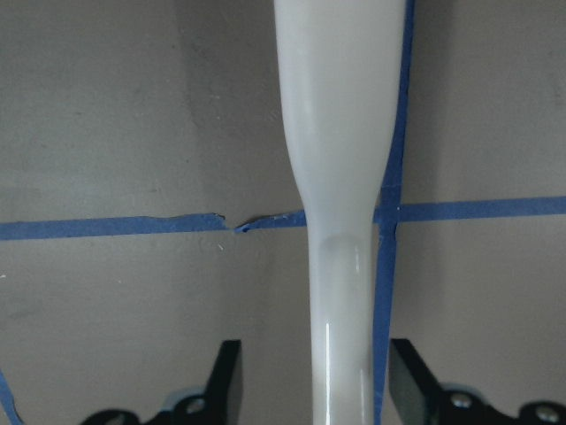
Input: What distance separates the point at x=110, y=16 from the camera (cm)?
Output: Roughly 16.7 cm
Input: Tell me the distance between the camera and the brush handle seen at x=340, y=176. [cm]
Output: Roughly 13.9 cm
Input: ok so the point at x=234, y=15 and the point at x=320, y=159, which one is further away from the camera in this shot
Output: The point at x=234, y=15
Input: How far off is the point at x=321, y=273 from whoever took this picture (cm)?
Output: Roughly 15.2 cm
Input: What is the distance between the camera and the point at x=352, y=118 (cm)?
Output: Roughly 13.2 cm
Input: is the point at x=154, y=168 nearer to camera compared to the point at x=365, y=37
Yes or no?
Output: No
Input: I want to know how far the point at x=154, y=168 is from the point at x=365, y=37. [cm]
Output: Roughly 11.9 cm
